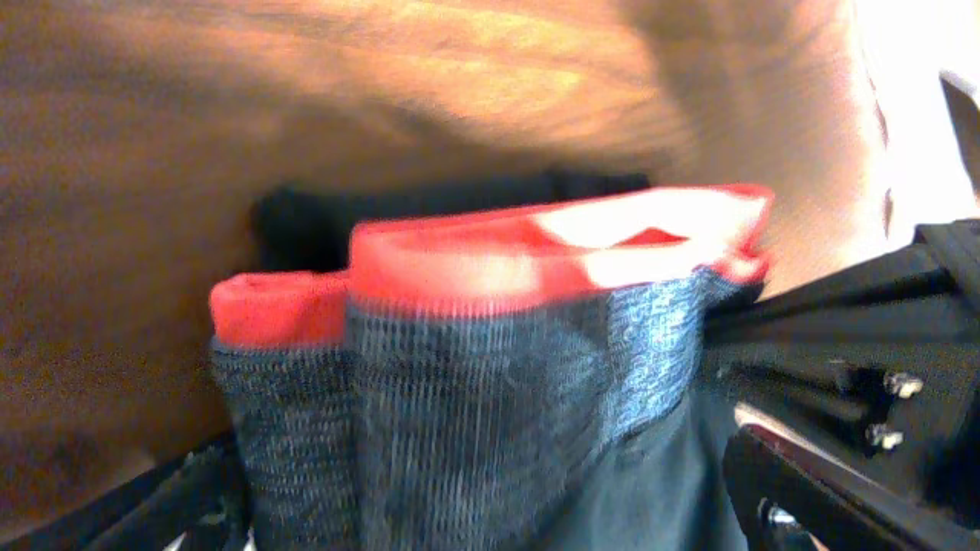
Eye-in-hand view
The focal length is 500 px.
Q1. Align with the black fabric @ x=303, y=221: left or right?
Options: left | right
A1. left

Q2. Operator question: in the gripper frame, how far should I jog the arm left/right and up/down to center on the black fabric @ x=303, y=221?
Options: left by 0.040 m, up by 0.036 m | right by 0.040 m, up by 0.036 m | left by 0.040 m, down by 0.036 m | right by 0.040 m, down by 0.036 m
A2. left by 0.040 m, up by 0.036 m

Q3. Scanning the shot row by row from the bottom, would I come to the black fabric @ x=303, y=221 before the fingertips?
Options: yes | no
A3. no

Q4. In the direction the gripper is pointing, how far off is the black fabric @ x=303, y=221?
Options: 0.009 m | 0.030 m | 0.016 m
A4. 0.030 m

